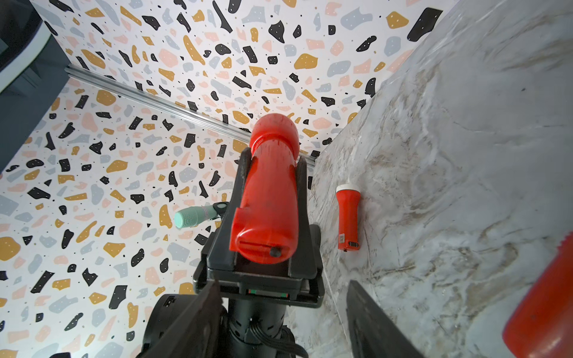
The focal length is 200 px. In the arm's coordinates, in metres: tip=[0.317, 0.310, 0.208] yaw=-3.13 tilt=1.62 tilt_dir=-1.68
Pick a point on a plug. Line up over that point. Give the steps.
Plug: pixel (254, 245)
Going straight down, the gripper lands: below the picture
Error right in the picture: about 0.006 m
Error up in the picture: about 0.016 m
Picture right, in the arm's axes = (cos(yaw), sin(yaw)) = (cos(-3.13), sin(-3.13)) = (-1.000, -0.012)
Picture up, in the arm's axes = (-sin(yaw), cos(yaw)) = (0.012, -1.000)
Move = error right * picture right + error up * picture up = 0.006 * (-1.000, -0.012) + 0.016 * (0.012, -1.000) = (-0.006, -0.016) m
Target = tip + move = (0.317, 0.310) + (-0.006, -0.016) = (0.311, 0.294) m
Length of the move = sqrt((-0.006)^2 + (-0.016)^2) = 0.017 m
Lined up before the move (within 0.02 m)? 0.017 < 0.02, so yes
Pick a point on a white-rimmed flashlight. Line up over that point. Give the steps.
White-rimmed flashlight: pixel (349, 216)
Going straight down, the gripper lands: below the picture
Error right in the picture: about -0.057 m
Error up in the picture: about 0.268 m
Picture right, in the arm's axes = (cos(yaw), sin(yaw)) = (cos(-3.13), sin(-3.13)) = (-1.000, -0.012)
Picture up, in the arm's axes = (-sin(yaw), cos(yaw)) = (0.012, -1.000)
Move = error right * picture right + error up * picture up = -0.057 * (-1.000, -0.012) + 0.268 * (0.012, -1.000) = (0.060, -0.267) m
Target = tip + move = (0.317, 0.310) + (0.060, -0.267) = (0.377, 0.043) m
Length of the move = sqrt(0.060^2 + (-0.267)^2) = 0.274 m
Lined up before the move (within 0.02 m)? 0.274 >= 0.02, so no
